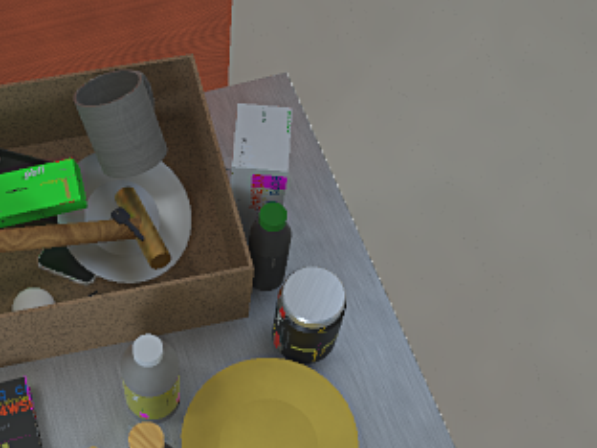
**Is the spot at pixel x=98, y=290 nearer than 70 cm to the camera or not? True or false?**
False

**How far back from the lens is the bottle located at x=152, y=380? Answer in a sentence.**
The distance between the camera and the bottle located at x=152, y=380 comes out to 95.4 cm.

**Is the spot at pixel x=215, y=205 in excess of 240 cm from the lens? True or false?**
False

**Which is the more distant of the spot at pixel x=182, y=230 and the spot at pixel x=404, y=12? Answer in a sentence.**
Given the spot at pixel x=182, y=230 and the spot at pixel x=404, y=12, the farther one from the lens is the spot at pixel x=404, y=12.

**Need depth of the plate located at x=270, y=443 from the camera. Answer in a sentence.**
Looking through the camera, the plate located at x=270, y=443 is about 104.1 cm away.

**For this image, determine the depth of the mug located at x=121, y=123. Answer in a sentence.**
The mug located at x=121, y=123 sits 104.6 cm from the camera.

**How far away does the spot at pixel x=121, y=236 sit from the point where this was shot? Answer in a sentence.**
The picture puts the spot at pixel x=121, y=236 at a depth of 108.3 cm.

